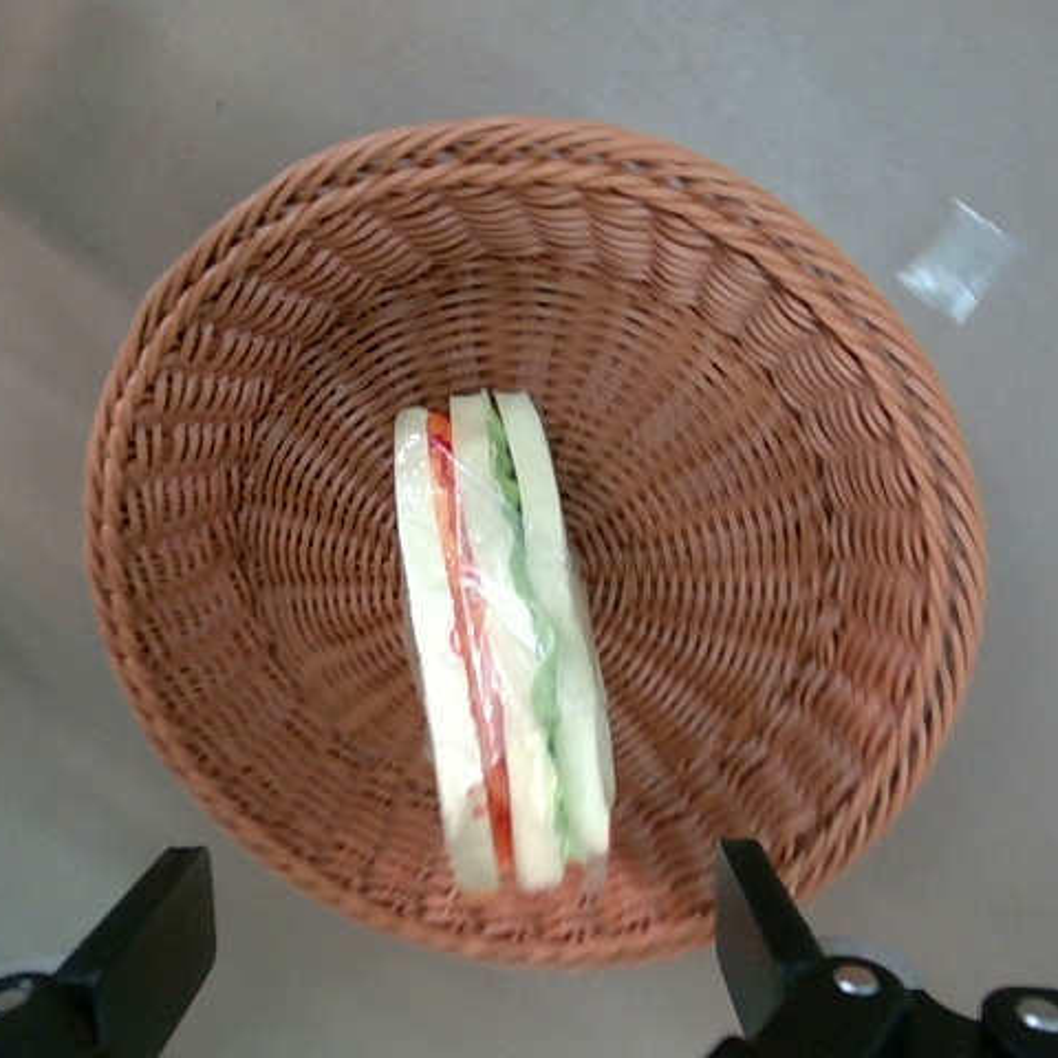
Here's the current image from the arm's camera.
In reality, the basket near column 801, row 397 is 29 cm wide.
